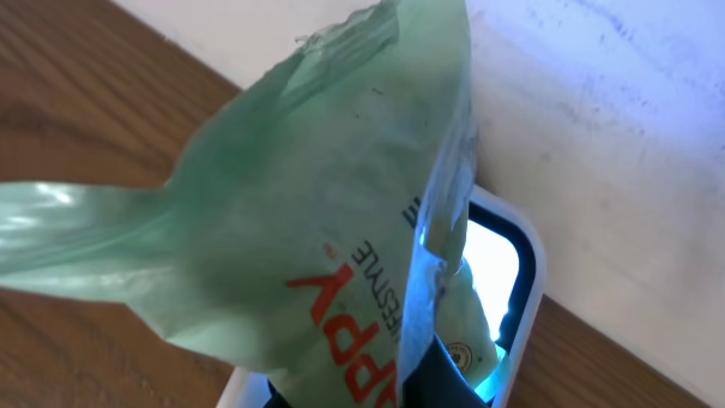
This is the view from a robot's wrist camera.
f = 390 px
### in the picture how much farther away pixel [20, 72] is than pixel [519, 333]
Tell me briefly.
It's 60 millimetres farther away.

### Give me the depth of pixel [133, 181]. Tell me briefly.
Close to 187 millimetres.

### So how far away from us is pixel [590, 298] in this picture? Tell me briefly.
Estimated at 232 millimetres.

### Which is further into the scene, pixel [193, 307] or pixel [219, 90]? Tell me briefly.
Pixel [219, 90], by depth.

### In this picture, how far from the camera is pixel [85, 371]? Tell me briefly.
Depth: 153 millimetres.

### need distance pixel [193, 307] to pixel [133, 181]
Tell me briefly.
I get 154 millimetres.

